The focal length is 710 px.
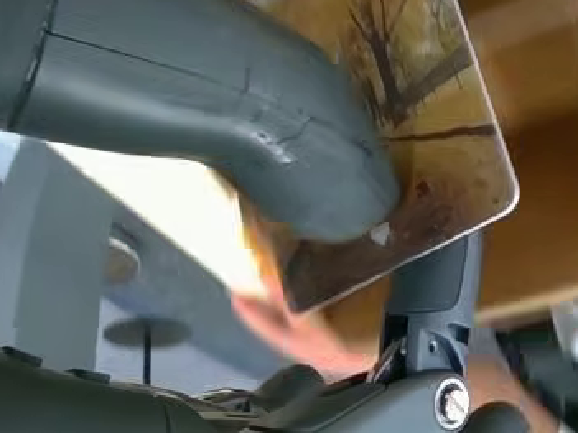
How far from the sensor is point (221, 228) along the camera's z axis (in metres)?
0.42

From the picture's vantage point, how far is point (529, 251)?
20.9 centimetres

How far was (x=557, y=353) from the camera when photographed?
942 mm

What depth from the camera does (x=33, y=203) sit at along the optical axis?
4.462ft

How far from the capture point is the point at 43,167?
55.41 inches

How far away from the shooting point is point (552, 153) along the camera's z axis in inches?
8.70
